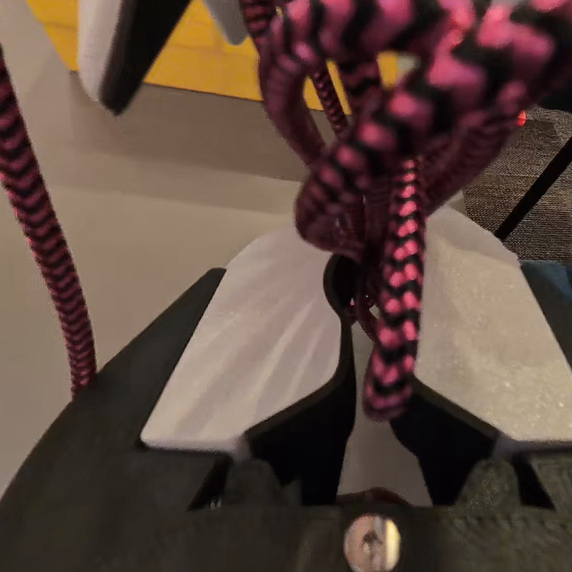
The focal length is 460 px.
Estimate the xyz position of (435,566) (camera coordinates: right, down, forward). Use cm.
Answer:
(1.6, 2.8, 4.9)

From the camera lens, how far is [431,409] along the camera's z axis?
0.07 metres

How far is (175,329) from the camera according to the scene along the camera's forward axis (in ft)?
0.28

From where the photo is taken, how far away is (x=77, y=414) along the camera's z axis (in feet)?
0.25

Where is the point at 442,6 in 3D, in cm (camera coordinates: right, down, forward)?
(1.4, -2.5, 3.5)

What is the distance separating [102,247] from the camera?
35.1cm

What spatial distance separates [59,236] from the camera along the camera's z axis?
0.254 ft

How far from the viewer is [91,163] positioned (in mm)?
381

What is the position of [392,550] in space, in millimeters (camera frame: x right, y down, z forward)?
(12, 28, 52)

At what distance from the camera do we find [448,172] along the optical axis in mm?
63

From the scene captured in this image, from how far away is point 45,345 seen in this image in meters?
0.32

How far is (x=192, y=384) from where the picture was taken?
0.08 meters
